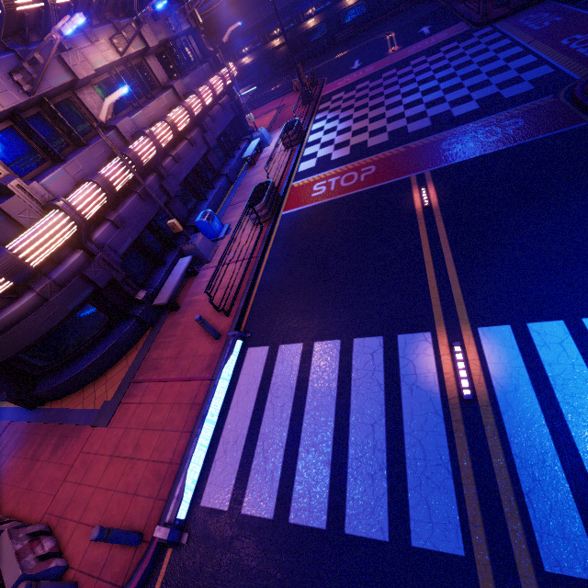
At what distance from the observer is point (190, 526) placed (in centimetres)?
594

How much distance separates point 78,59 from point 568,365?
16.1 meters

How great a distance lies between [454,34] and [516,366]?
24.5 metres

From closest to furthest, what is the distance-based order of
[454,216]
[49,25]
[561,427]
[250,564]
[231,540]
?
[561,427] → [250,564] → [231,540] → [454,216] → [49,25]

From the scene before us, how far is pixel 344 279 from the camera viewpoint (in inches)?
344

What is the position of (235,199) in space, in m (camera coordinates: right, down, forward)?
(-3.17, -5.12, 15.98)

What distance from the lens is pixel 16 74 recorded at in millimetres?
8328

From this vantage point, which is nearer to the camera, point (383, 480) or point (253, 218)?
point (383, 480)

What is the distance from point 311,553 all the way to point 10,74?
13776 mm

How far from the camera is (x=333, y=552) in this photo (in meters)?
4.76

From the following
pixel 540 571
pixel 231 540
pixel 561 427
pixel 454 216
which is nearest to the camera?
pixel 540 571

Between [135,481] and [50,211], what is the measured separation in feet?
24.5

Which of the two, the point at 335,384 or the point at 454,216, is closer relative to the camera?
the point at 335,384

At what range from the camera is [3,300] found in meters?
8.28

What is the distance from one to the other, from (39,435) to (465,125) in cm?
1892

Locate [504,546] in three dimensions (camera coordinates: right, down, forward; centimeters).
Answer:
(291, 347, 405)

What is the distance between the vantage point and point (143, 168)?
12102mm

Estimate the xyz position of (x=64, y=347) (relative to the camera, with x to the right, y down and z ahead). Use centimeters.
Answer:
(-783, 184, 1004)

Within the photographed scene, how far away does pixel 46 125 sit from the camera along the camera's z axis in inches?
379

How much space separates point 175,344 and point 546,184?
11.9 meters

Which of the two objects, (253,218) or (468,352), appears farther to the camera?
(253,218)

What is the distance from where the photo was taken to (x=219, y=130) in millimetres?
17391

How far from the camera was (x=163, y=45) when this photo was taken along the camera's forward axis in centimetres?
1491
